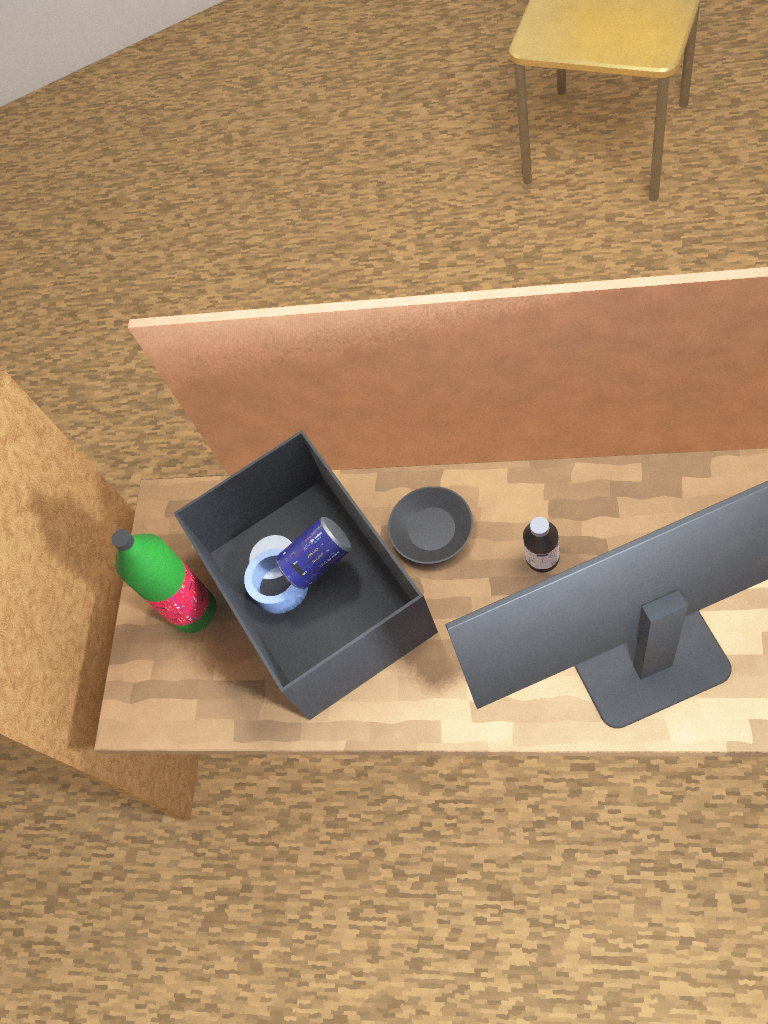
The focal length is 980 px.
- Is the monitor at (622, 613) nearer the camera than the bottle at (541, 545), or is it the reverse? Reply in plain English.
- Comparing the monitor at (622, 613) and the bottle at (541, 545), the smaller distance from the camera belongs to the monitor.
- Calculate the distance from the monitor at (622, 613) to the plate at (430, 524). [centimeters] Reply in plain English.
- A straight line from the monitor at (622, 613) to the plate at (430, 524) would be 50 cm long.
- Next, the distance between the bottle at (541, 545) and the point at (215, 186). [centimeters] Reply in plain English.
- In the real scene, the bottle at (541, 545) and the point at (215, 186) are separated by 212 cm, point to point.
